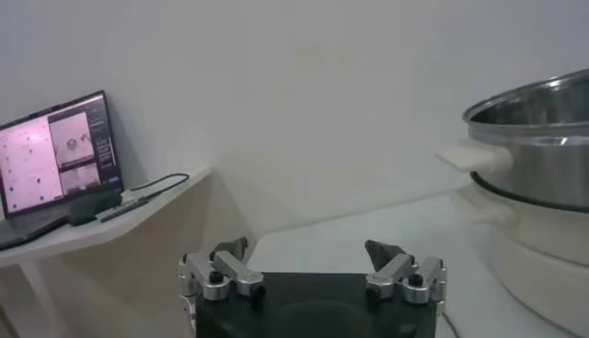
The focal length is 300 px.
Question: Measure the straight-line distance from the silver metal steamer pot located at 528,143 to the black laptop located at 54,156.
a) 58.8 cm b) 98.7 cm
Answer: b)

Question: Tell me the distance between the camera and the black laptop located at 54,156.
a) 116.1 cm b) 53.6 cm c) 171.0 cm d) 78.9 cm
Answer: d)

